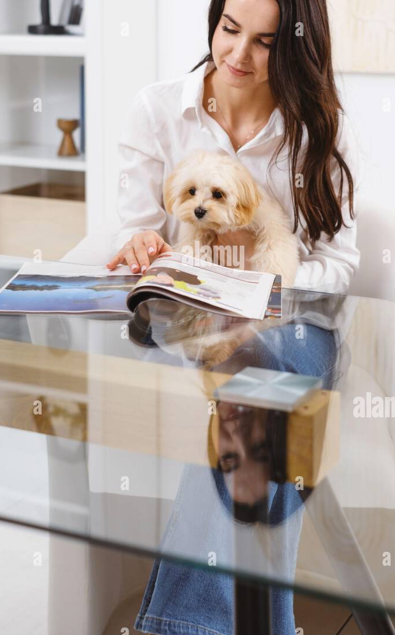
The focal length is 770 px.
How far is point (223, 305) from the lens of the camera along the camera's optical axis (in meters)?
1.19

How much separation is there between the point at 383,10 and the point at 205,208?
3.67 ft

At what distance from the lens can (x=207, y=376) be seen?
972mm

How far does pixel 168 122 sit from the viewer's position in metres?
1.73

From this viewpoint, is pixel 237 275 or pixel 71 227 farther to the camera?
pixel 71 227

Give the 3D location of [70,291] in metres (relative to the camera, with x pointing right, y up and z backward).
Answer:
(-0.21, 0.04, -1.26)

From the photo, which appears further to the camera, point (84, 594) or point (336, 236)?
point (336, 236)

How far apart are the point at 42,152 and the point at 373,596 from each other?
2439 millimetres

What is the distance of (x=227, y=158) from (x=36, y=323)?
563 millimetres

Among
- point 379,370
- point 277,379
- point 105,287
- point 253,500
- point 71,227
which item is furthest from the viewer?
point 71,227

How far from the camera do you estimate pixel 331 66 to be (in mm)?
1629

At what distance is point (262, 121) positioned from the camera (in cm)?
169

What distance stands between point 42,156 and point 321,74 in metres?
1.47

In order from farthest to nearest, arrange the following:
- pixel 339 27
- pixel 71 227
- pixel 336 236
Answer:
1. pixel 71 227
2. pixel 339 27
3. pixel 336 236

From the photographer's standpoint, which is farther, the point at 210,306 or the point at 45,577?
the point at 45,577

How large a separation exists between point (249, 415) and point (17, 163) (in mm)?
2208

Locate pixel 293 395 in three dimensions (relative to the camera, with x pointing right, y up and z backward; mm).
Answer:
(105, -85, -842)

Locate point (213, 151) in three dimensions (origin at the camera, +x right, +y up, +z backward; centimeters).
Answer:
(4, 37, -169)

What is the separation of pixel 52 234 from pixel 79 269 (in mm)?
1471

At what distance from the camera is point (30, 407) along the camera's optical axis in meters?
0.91

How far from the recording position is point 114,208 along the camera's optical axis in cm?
267

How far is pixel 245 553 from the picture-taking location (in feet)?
2.24

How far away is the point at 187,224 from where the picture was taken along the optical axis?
5.25ft
